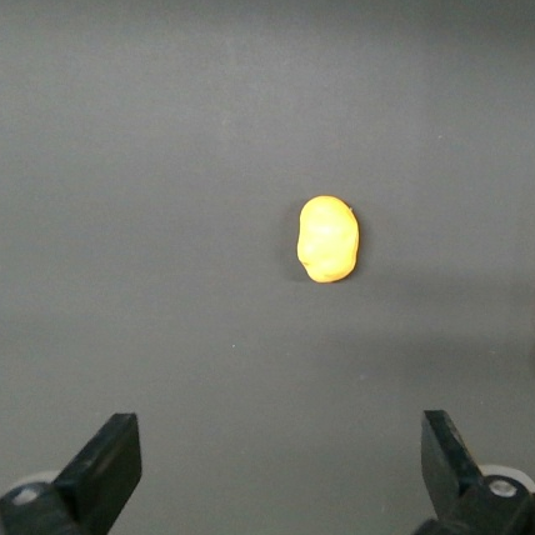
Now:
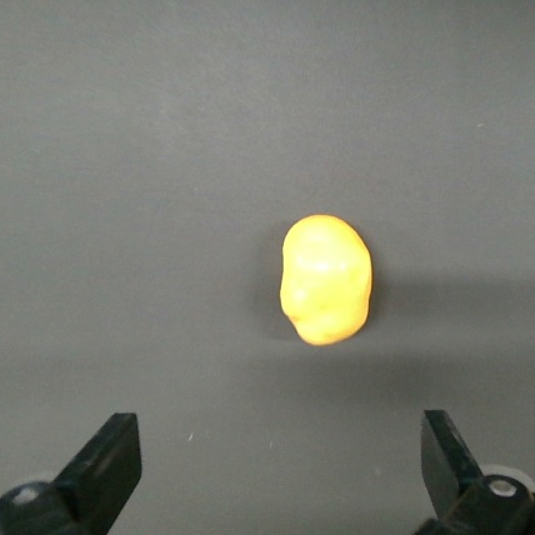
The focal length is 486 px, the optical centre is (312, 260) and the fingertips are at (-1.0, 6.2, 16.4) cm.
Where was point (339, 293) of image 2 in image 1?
[336, 248]
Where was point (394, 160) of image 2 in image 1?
[379, 160]
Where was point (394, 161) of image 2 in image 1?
[379, 161]
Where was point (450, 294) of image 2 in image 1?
[415, 256]
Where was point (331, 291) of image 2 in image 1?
[331, 246]
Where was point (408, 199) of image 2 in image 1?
[388, 188]
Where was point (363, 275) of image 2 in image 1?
[352, 236]
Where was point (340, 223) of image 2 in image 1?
[339, 201]
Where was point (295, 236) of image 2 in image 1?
[308, 209]
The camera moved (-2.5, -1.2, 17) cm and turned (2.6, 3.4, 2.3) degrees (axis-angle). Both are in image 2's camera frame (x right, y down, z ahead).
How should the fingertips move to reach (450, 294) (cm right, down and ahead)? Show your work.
Same point in image 1: (415, 256)
Lens distortion: small
With the camera's turn undone = (415, 256) rotated by (-2.6, -3.4, -2.3) degrees = (385, 274)
Parallax in x = 385 − 450 = -65 px
Pixels from centre = 385 − 312 = 73 px
Depth = (focal length × move right − pixels from centre × move ahead) ÷ parallax = (486 × (-2.5) − 73 × 17) ÷ (-65) = (-1215 − 1241) ÷ (-65) = -2456 ÷ (-65) = 37.8 cm
Right of the camera = (x − centre x) × depth ÷ focal length = (450 − 312) × 37.8 ÷ 486 = 10.7 cm
Down from the camera = (y − centre y) × depth ÷ focal length = (294 − 260) × 37.8 ÷ 486 = 2.6 cm
Offset = (right, down, depth) − fingertips = (10.7, 2.6, 37.8) − (-1.0, 6.2, 16.4) = (11.7, -3.6, 21.4) cm
Would closing now pinch that exact spot? no
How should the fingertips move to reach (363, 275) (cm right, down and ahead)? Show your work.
Same point in image 1: (352, 236)
Lens distortion: small
With the camera's turn undone = (352, 236) rotated by (-2.6, -3.4, -2.3) degrees = (322, 257)
Parallax in x = 322 − 363 = -41 px
Pixels from centre = 322 − 312 = 10 px
Depth = (focal length × move right − pixels from centre × move ahead) ÷ parallax = (486 × (-2.5) − 10 × 17) ÷ (-41) = (-1215 − 170) ÷ (-41) = -1385 ÷ (-41) = 33.8 cm
Right of the camera = (x − centre x) × depth ÷ focal length = (363 − 312) × 33.8 ÷ 486 = 3.5 cm
Down from the camera = (y − centre y) × depth ÷ focal length = (275 − 260) × 33.8 ÷ 486 = 1.0 cm
Offset = (right, down, depth) − fingertips = (3.5, 1.0, 33.8) − (-1.0, 6.2, 16.4) = (4.5, -5.2, 17.4) cm
Would closing now pinch that exact spot? no
